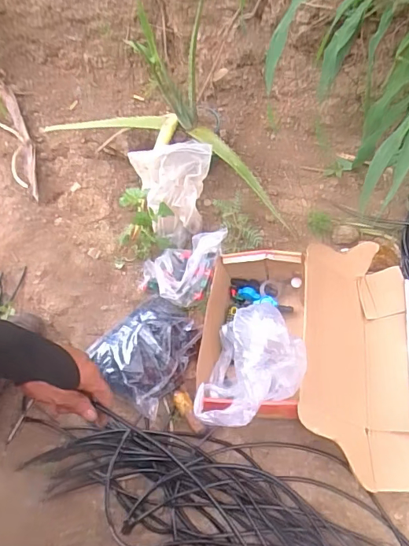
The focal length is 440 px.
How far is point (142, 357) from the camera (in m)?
0.78
